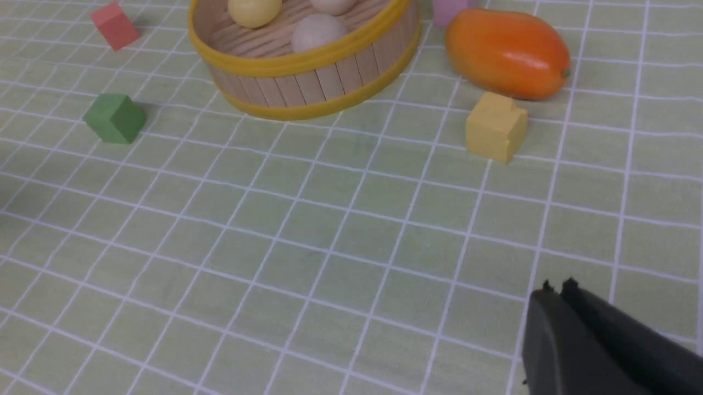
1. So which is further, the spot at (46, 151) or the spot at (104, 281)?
The spot at (46, 151).
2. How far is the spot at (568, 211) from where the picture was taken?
358 millimeters.
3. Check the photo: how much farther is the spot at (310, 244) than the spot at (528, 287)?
58 millimeters.
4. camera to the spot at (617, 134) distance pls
386 millimeters.
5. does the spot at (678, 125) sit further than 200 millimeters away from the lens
Yes.
